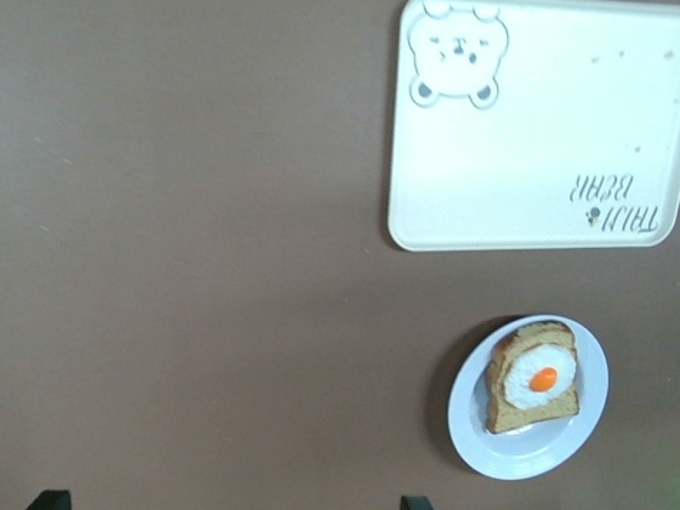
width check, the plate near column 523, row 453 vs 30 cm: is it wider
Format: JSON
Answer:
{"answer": false}
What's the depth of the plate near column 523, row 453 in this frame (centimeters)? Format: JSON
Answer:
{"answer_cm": 71.5}
